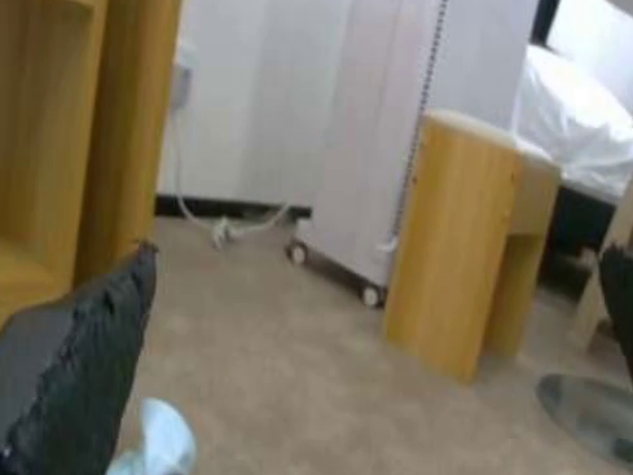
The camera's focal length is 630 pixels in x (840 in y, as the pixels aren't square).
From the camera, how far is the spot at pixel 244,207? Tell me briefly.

Somewhere near 6.9 feet.

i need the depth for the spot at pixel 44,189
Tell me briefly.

The depth is 3.2 feet.

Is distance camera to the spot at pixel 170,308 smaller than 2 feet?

No.

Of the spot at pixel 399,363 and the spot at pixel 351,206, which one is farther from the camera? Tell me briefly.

The spot at pixel 351,206 is the farther one.

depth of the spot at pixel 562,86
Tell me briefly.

Around 8.9 feet.

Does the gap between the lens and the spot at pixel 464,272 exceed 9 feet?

No.

